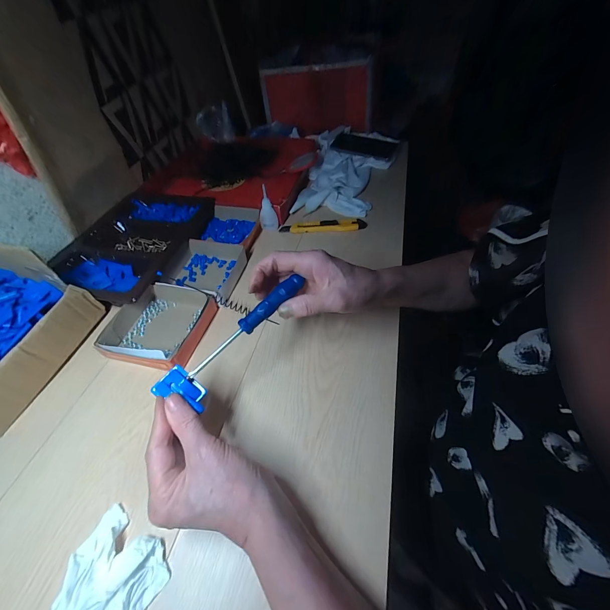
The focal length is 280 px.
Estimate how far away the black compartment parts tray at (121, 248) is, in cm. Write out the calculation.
Opposite edges: (93, 295), (208, 198)
True size across the view: about 28.3 cm
Size in the image = sqrt((208 - 93)^2 + (295 - 198)^2) = 150 px
Distance from the camera = focal length * true size / size in the image = 280 * 28.3 / 150 = 52.8 cm
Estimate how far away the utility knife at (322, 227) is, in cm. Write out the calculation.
Opposite edges: (280, 228), (367, 224)
True size across the view: about 17.7 cm
Size in the image = sqrt((367 - 280)^2 + (228 - 224)^2) = 87 px
Distance from the camera = focal length * true size / size in the image = 280 * 17.7 / 87 = 57.0 cm
